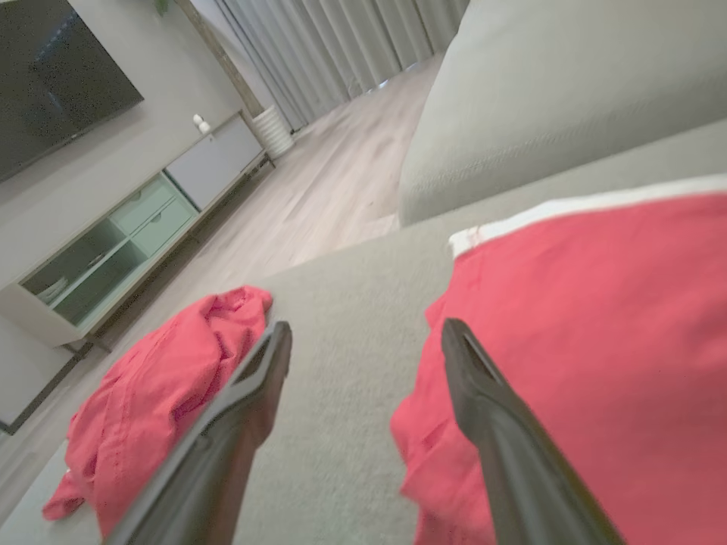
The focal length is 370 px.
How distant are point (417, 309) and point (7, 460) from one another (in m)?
2.14

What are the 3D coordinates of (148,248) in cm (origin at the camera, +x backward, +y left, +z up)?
(-207.2, 119.0, 13.1)

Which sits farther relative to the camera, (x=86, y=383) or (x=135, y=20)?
(x=135, y=20)

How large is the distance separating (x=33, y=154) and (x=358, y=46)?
261.7cm

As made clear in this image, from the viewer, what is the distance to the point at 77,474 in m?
0.23

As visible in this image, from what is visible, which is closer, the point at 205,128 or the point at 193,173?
the point at 193,173

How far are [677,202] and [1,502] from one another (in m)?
2.04

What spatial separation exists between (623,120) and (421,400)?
43.9 cm

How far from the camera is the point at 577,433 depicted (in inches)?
4.39

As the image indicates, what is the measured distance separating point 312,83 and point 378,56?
2.293 ft

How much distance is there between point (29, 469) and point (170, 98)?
8.296ft

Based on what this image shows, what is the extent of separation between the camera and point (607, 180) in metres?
0.27

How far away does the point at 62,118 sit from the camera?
2.06 m

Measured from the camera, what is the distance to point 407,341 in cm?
23.2

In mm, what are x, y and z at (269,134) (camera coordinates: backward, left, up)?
(-3265, 795, 1168)

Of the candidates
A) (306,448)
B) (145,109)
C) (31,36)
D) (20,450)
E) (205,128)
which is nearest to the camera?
(306,448)

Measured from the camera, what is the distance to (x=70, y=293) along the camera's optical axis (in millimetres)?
1759

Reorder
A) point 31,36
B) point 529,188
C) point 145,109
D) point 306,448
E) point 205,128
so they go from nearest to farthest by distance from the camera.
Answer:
point 306,448, point 529,188, point 31,36, point 145,109, point 205,128

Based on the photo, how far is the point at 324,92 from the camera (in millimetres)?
3745

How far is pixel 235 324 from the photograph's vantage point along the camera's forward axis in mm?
325

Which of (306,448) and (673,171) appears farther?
(673,171)

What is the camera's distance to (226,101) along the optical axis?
328.6 centimetres

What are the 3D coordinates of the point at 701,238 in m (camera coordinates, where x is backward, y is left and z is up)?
(-0.131, -0.120, 0.012)
